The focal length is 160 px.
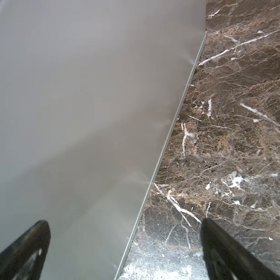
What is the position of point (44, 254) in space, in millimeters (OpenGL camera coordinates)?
(-56, -62, -86)

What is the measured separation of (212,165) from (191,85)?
179 mm

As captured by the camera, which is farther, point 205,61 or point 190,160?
point 205,61

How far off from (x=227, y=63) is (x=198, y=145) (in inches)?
7.30

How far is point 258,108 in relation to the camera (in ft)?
1.059

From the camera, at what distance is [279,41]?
34.3 cm

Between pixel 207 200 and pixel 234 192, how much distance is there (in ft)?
0.153

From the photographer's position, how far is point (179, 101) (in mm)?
356

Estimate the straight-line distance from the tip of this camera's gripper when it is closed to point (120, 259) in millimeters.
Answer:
274

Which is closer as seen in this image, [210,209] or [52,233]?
[52,233]

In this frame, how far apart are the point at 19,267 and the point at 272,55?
0.469 metres

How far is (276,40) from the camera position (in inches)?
13.60

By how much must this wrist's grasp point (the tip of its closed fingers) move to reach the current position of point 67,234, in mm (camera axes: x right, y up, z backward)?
(-63, -40, -59)

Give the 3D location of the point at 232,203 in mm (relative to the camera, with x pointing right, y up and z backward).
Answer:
(161, -106, -295)

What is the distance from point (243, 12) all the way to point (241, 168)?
33.9cm

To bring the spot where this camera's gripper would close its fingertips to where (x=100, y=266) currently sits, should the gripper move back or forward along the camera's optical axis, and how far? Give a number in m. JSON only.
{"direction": "forward", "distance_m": 0.144}

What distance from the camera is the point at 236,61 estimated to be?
360 mm

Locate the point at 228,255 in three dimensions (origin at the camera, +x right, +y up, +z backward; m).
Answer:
(0.038, -0.048, -0.073)

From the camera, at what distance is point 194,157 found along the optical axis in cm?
33.5

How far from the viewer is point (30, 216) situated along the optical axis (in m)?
0.111

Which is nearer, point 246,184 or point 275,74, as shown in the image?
point 246,184

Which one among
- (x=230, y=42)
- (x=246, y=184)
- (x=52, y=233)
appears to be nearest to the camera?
(x=52, y=233)

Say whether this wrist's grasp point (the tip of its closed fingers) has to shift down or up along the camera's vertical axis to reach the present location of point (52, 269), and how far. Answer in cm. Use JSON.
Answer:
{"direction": "down", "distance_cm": 6.9}

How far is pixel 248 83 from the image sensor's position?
34.0 centimetres

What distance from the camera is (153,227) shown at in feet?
1.065

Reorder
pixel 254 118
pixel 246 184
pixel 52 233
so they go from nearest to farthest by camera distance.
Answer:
pixel 52 233, pixel 246 184, pixel 254 118

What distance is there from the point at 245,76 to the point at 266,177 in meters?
0.193
